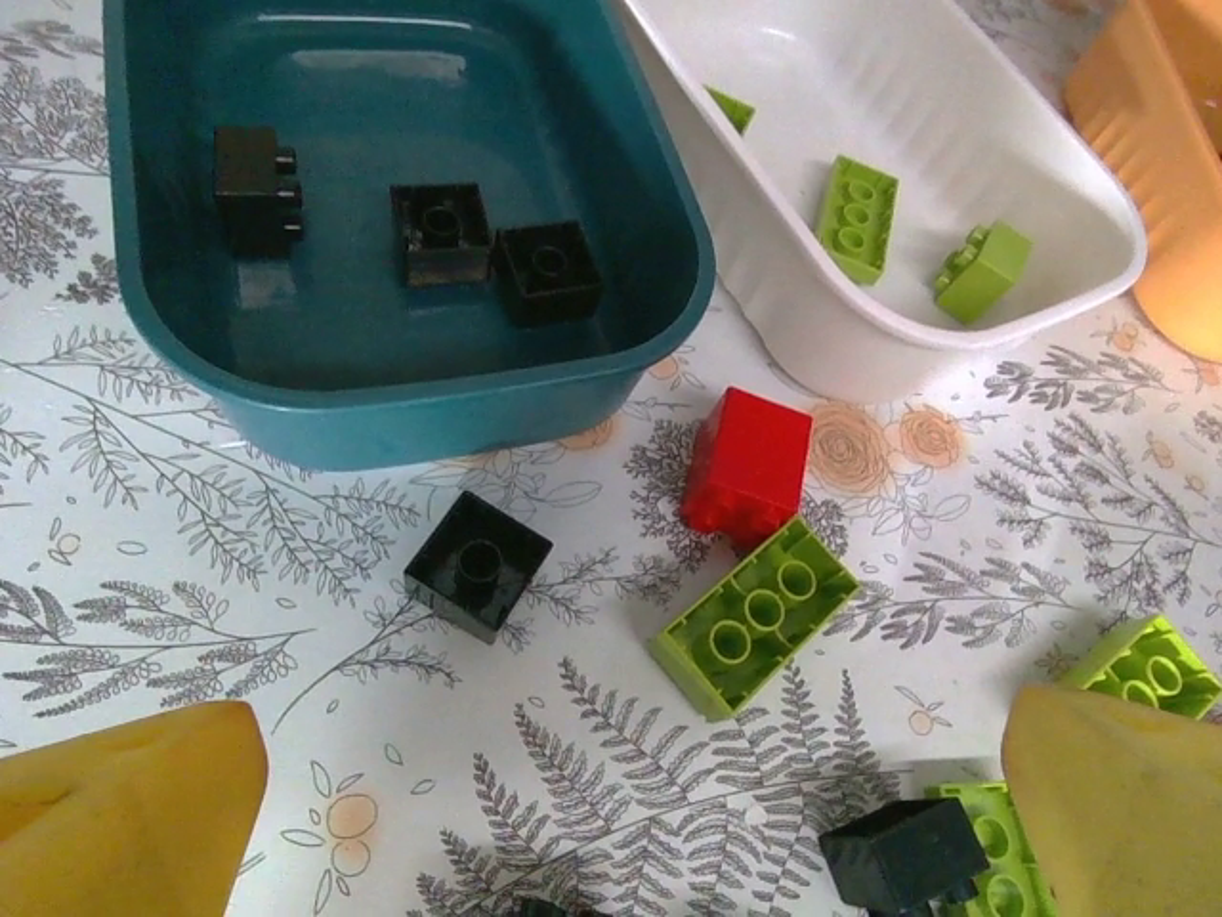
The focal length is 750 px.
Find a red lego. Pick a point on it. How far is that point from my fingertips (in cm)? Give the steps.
Where the fingertips would meet: at (631, 732), depth: about 9.4 cm
Red lego: at (753, 444), depth: about 24.5 cm
Ahead = object depth - fingertip depth = 24.5 - 9.4 = 15.1 cm
Right of the fingertips: about 4.3 cm
Down from the fingertips: about -3.9 cm
Straight-line distance = sqrt(ahead^2 + right^2 + down^2) = sqrt(15.1^2 + 4.3^2 + (-3.9)^2) = 16.2 cm
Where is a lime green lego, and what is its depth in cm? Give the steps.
Position in the image: (736, 639)
Opposite edges: (681, 687), (831, 554)
Apparent size = sqrt((831 - 681)^2 + (687 - 554)^2) = 200 px
Real size: about 6.6 cm
Distance from the camera = focal length * real size / apparent size = 750 * 6.6 / 200 = 24.8 cm
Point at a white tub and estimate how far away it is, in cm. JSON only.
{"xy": [892, 85], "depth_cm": 37.2}
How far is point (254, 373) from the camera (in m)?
0.247
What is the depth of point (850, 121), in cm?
38.3
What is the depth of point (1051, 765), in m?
0.084
